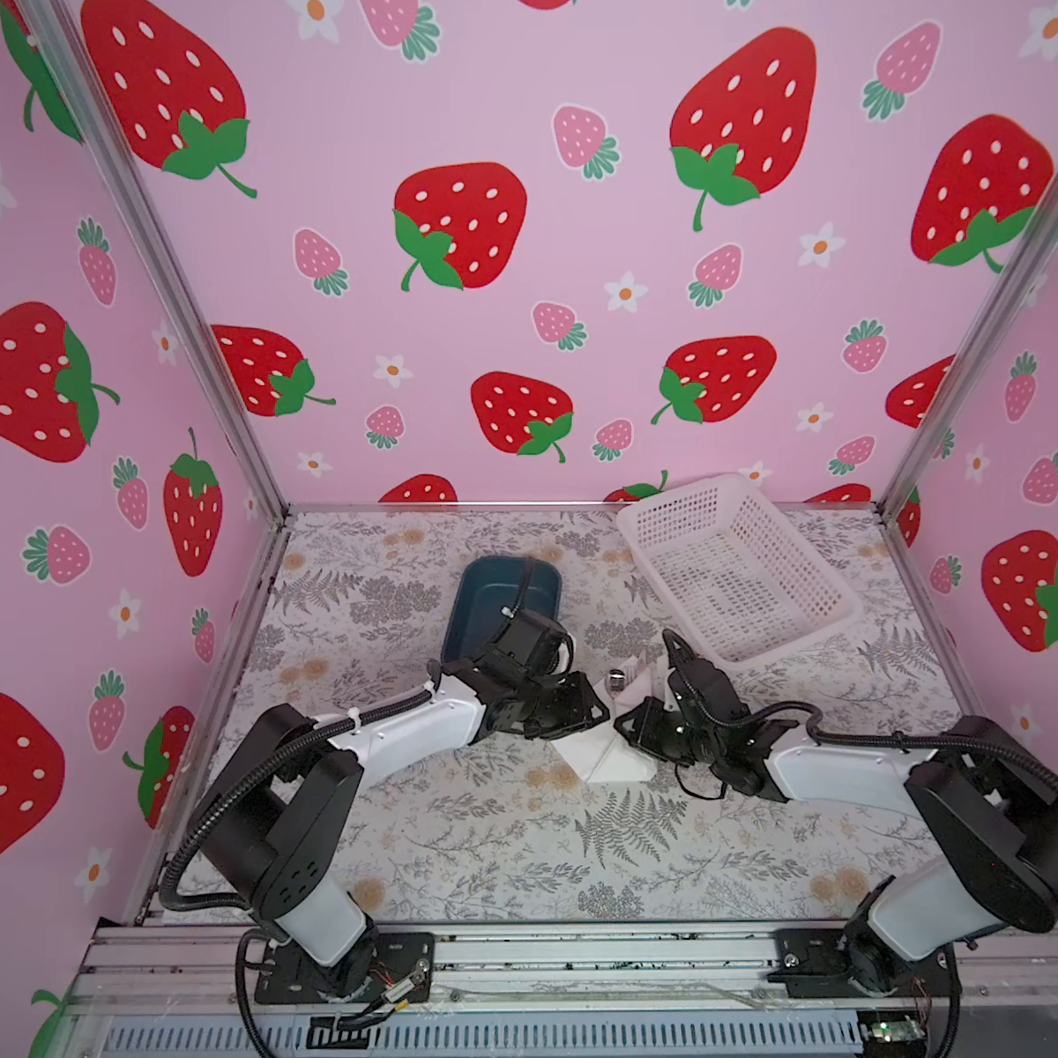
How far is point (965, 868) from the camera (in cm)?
47.8
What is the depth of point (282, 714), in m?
0.49
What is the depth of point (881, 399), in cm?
111.0
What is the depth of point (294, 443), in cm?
116.1
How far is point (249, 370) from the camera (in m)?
1.04
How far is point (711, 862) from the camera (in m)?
0.83
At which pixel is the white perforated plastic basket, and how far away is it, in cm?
(741, 584), 112.3 cm
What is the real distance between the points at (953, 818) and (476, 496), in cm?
98.2
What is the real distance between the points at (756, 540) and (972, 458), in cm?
35.9
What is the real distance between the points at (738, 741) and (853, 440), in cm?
71.0
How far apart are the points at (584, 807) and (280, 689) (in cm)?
50.0
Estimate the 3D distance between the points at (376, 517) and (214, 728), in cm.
46.1
